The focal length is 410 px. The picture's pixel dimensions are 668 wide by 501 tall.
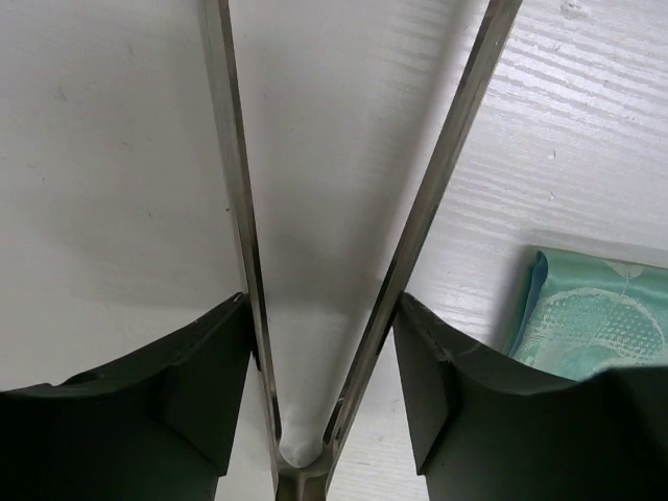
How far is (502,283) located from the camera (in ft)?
0.481

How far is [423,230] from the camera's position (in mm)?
140

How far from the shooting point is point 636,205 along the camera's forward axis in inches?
5.36

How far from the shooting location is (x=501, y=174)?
0.133m

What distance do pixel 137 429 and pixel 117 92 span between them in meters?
0.106

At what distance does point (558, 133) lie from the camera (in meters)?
0.128

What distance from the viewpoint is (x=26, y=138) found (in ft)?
0.431

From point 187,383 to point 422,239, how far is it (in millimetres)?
89

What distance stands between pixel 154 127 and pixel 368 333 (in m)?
0.102

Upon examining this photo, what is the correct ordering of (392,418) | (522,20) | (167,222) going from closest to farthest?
1. (522,20)
2. (167,222)
3. (392,418)

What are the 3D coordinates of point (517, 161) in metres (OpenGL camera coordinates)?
(0.058, 0.031, -0.132)

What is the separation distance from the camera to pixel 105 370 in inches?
3.15

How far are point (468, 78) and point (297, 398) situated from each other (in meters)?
0.133

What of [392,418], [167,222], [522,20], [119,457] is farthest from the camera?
[392,418]

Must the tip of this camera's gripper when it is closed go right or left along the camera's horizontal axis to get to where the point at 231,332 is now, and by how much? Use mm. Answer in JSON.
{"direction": "left", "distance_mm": 25}

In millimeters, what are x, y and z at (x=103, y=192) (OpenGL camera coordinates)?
(-79, 22, -138)

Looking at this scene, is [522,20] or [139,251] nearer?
[522,20]

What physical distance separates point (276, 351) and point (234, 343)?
0.039m

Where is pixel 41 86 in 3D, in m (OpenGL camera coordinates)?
(-0.092, 0.053, -0.126)

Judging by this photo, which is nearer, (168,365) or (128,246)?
(168,365)

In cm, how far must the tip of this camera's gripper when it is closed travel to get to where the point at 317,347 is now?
2.1

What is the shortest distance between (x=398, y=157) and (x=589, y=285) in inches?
3.04

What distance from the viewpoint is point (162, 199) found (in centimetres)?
13.8

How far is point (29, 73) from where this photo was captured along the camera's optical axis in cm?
12.5

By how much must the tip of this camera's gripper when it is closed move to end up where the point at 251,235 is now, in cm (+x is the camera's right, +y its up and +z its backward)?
(-2.4, 2.4, 0.8)

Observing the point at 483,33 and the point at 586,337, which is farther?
the point at 586,337

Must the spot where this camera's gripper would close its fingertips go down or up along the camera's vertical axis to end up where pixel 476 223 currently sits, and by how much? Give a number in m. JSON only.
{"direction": "up", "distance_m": 0.027}
